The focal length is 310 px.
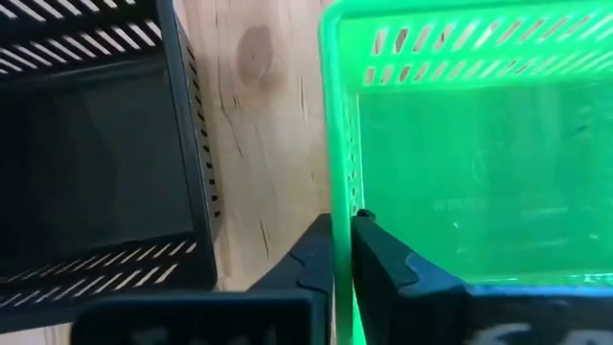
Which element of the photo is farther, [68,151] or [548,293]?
[68,151]

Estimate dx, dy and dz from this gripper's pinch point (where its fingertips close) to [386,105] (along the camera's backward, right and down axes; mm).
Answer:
(-33, 23, -49)

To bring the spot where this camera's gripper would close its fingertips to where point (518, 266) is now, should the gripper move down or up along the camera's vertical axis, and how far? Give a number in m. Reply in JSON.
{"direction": "down", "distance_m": 0.024}

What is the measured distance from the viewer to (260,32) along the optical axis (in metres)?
0.146

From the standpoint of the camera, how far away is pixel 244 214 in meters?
0.146

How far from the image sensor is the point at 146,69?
0.485 ft

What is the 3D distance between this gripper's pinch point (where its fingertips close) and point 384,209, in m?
0.040

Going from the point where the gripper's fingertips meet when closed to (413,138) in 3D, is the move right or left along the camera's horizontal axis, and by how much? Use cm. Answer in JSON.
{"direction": "right", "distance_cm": 3.5}

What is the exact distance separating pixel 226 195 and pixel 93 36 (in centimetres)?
8.6

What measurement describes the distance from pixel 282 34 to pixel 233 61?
0.026 meters

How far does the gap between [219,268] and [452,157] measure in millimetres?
119

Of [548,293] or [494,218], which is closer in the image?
[548,293]

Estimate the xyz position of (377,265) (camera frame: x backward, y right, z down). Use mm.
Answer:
(-71, 15, 21)

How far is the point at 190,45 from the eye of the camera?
141mm

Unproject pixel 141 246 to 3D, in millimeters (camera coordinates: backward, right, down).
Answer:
(-145, -80, 35)

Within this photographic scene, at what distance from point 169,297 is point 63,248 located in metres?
0.156

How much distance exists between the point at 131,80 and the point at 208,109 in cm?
4.0

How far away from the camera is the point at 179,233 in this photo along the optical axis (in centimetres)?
14.6

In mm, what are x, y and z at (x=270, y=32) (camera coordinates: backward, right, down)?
(-146, -20, -67)

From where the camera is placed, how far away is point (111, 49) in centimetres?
13.8

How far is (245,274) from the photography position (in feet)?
0.477

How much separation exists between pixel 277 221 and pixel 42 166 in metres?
0.118

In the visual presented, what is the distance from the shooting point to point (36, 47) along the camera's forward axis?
0.130m

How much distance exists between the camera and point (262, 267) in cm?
14.5

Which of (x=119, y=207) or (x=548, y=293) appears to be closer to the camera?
(x=548, y=293)
